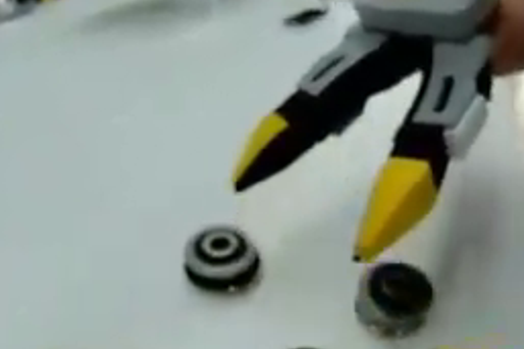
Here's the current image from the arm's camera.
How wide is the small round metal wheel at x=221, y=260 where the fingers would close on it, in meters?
0.041 meters.

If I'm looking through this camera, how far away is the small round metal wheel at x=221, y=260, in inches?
9.2 inches.

